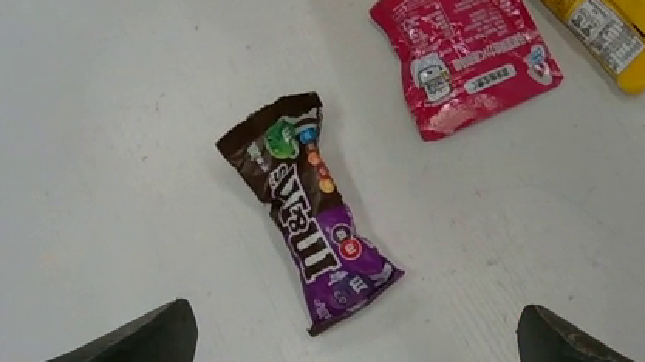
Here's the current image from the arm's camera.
Prompt: How far does the small pink packet located at (467,42) lie from the point of view of this shot?
Response: 13.7 in

Prompt: Sideways move to line up with the small pink packet located at (467,42), please.
Response: right 2.2 in

